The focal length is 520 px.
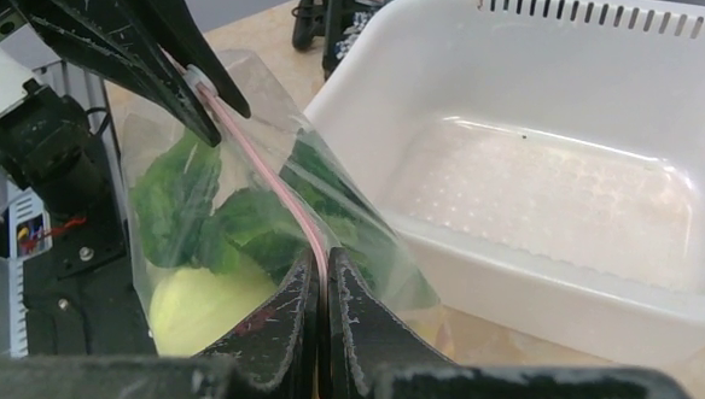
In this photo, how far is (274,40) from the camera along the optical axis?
2.369 ft

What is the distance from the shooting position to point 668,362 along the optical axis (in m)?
0.379

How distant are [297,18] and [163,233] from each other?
22.28 inches

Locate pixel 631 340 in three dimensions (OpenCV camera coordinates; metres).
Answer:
(0.187, 0.094, 0.353)

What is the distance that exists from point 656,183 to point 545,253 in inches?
5.38

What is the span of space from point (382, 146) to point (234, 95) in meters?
0.331

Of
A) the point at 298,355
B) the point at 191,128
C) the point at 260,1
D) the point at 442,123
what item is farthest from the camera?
the point at 260,1

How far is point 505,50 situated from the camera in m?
0.502

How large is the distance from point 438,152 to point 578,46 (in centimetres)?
16.5

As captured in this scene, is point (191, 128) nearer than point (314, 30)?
Yes

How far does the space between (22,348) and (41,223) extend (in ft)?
0.489

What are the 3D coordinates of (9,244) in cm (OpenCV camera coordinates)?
(-36.8, 4.8, 54.7)

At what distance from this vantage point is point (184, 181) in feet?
0.715

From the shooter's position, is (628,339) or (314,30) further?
(314,30)

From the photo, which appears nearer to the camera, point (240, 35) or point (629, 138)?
point (629, 138)

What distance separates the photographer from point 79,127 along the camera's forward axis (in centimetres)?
48.2

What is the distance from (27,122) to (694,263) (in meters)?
0.588

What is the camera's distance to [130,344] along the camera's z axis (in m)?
0.456

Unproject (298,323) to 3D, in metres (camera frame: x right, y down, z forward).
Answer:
(-0.009, 0.022, 0.092)

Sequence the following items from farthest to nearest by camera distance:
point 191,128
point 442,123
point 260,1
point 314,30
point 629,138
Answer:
point 260,1
point 314,30
point 442,123
point 629,138
point 191,128

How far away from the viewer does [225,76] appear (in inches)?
7.55

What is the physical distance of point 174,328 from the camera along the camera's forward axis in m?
0.220

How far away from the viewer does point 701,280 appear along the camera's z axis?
1.413 feet
